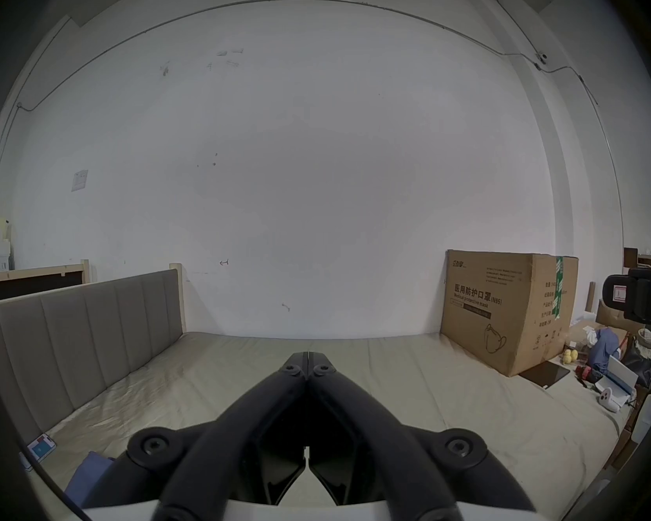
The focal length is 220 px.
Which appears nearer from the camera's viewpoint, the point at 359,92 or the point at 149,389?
the point at 149,389

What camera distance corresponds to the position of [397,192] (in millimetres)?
1151

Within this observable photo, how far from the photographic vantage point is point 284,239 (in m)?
1.107

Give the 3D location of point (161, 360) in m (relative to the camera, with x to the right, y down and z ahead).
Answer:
(-0.678, 0.428, 0.697)

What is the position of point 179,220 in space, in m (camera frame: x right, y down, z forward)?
(-0.802, -0.220, 1.040)

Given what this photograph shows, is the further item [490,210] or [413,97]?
[490,210]

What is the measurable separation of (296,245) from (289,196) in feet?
0.844

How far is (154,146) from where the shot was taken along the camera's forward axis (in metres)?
0.987

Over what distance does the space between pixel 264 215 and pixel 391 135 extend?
861 mm

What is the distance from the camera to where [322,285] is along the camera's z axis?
113.9 cm

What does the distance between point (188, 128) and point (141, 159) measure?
38.3cm

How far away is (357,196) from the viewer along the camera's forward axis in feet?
3.709

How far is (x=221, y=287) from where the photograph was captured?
1087 millimetres

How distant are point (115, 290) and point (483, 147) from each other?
216.7cm

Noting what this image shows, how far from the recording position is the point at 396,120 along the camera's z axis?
1.125m

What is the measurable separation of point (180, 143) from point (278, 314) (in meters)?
1.162

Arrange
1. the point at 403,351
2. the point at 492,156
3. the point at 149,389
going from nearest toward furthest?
the point at 149,389
the point at 403,351
the point at 492,156

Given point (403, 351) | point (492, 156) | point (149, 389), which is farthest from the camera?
point (492, 156)

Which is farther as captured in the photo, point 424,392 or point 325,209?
point 325,209

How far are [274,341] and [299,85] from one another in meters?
1.474

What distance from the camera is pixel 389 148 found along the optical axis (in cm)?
113.2

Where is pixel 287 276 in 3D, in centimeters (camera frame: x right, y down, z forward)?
(-19.3, 8.0, 111.9)

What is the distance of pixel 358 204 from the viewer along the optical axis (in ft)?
3.719
